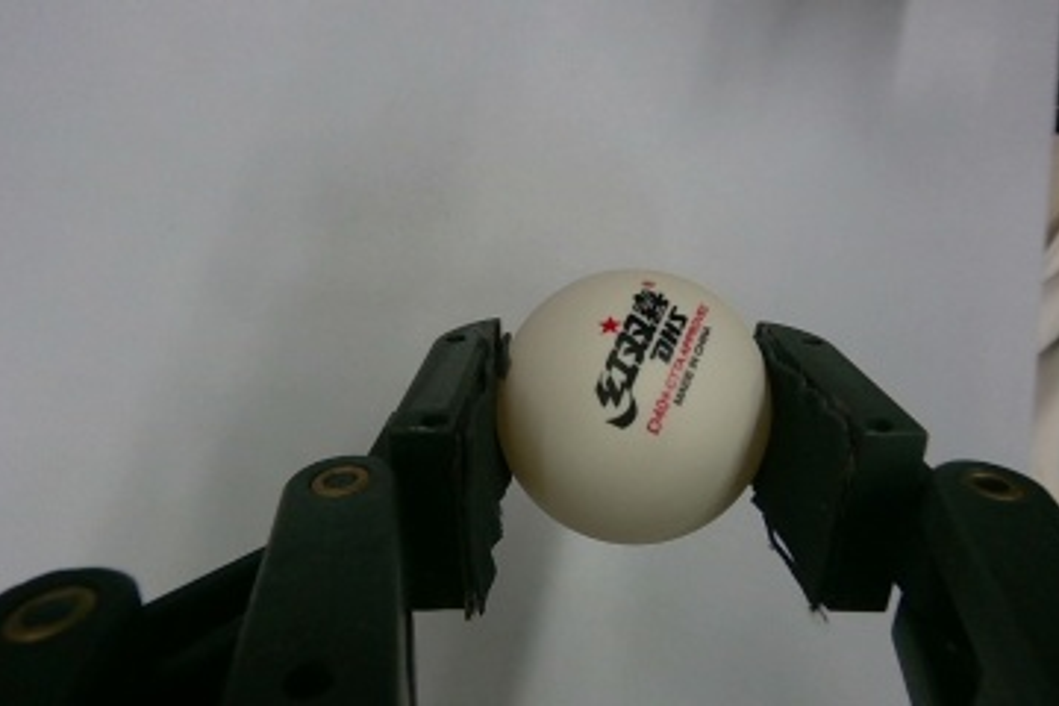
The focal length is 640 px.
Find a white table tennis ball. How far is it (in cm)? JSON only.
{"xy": [633, 401], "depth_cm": 7.4}
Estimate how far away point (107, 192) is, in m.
0.184
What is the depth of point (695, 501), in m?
0.077
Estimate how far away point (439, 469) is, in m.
0.073
